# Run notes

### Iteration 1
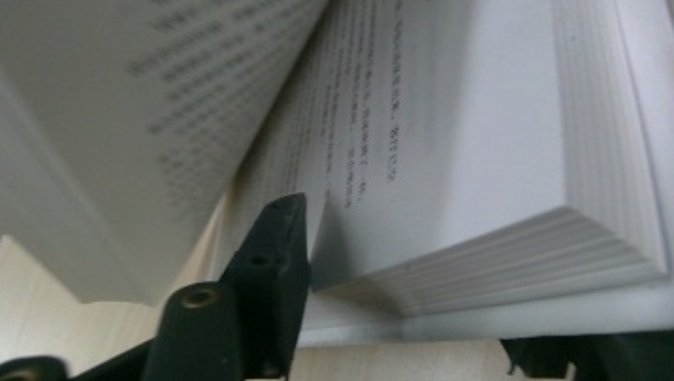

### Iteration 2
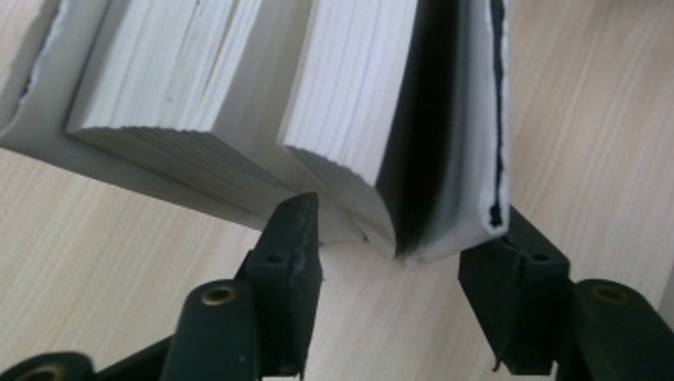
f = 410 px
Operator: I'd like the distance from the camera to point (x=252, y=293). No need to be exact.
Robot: 7 cm, roughly.
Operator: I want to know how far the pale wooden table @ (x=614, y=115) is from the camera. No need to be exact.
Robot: The depth is 25 cm.
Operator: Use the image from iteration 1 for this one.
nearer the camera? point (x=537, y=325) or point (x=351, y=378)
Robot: Point (x=537, y=325) is closer to the camera.
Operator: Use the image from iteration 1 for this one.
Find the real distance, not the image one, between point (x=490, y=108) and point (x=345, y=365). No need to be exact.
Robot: About 14 cm, straight-line.
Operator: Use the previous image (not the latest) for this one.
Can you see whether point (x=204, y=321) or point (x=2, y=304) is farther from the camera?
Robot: My answer is point (x=2, y=304).
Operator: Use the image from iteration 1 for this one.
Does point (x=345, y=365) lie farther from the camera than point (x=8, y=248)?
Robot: No.
